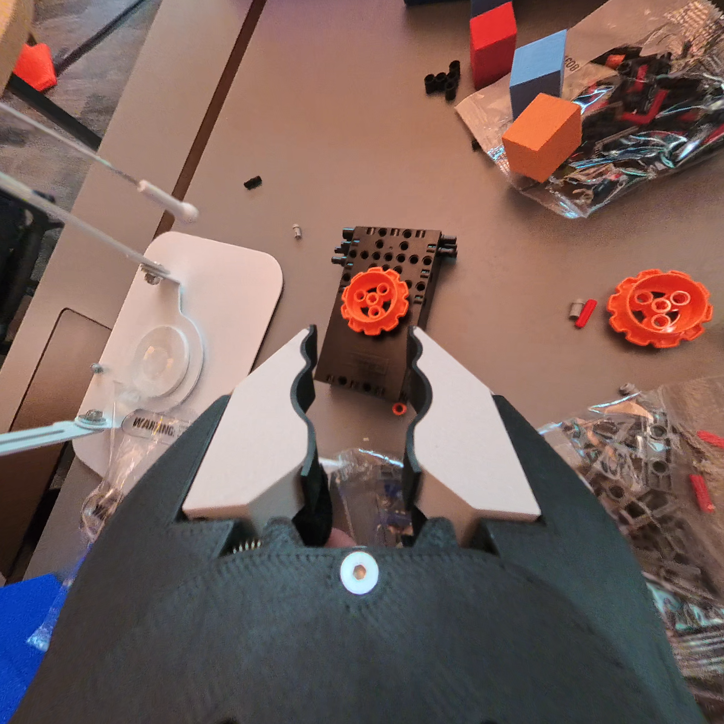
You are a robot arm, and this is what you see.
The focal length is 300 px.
- what is distance of the black perforated block at pixel (385,309) to the camera
In mm, please. A rough figure will do.
- It's about 183 mm away.
- How far does the spot at pixel (638,131) lie from the point of view of this shot? In mm, please. A rough figure will do.
- Around 165 mm.
- From where the camera stands, is the spot at pixel (537,549) or the spot at pixel (667,315) closer?
- the spot at pixel (537,549)
- From the camera's point of view, which is nearer: the spot at pixel (149,481) or the spot at pixel (41,110)?
- The nearer one is the spot at pixel (149,481).
- camera to the spot at pixel (600,89) distance pls
In mm, please. A rough figure will do.
- It's about 176 mm away.
- In this picture, how far from the camera is the spot at pixel (289,434)? In mm, please. A rough figure will do.
- I'd say 79 mm.
